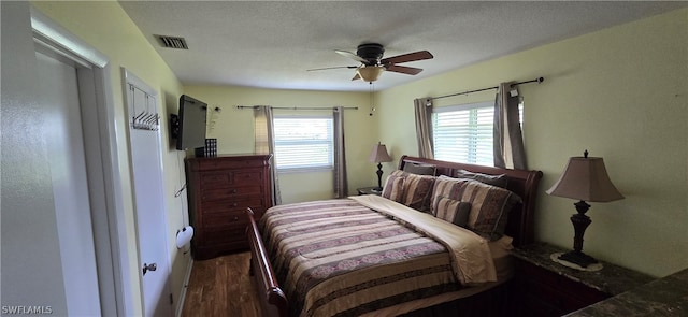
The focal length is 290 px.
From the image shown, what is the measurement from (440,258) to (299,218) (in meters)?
1.39

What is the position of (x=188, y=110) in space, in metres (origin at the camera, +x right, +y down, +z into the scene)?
(-1.43, -0.44, 2.66)

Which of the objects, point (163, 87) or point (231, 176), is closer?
point (163, 87)

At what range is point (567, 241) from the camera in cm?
235

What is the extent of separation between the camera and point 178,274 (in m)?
2.76

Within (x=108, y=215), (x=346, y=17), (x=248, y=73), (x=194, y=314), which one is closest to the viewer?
(x=108, y=215)

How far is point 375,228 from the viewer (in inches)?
102

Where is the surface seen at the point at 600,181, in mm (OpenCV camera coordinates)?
(1663, 146, 1878)

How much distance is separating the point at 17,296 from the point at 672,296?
7.27ft

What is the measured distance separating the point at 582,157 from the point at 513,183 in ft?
2.23

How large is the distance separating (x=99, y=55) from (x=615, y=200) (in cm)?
290

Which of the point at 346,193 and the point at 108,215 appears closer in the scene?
the point at 108,215

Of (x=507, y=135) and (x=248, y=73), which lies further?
(x=248, y=73)

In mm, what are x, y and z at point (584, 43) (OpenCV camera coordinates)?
(1776, -850, 2141)

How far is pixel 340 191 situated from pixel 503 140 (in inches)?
105

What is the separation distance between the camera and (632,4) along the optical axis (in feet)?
5.33

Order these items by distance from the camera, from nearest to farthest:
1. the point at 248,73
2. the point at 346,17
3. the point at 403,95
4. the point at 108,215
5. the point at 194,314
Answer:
1. the point at 108,215
2. the point at 346,17
3. the point at 194,314
4. the point at 248,73
5. the point at 403,95

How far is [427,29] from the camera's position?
6.40ft

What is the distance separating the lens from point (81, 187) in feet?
3.82

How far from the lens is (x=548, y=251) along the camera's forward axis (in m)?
2.28

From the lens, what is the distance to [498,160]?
2.82m

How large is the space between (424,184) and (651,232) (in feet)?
5.68

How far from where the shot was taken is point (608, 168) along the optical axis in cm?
207
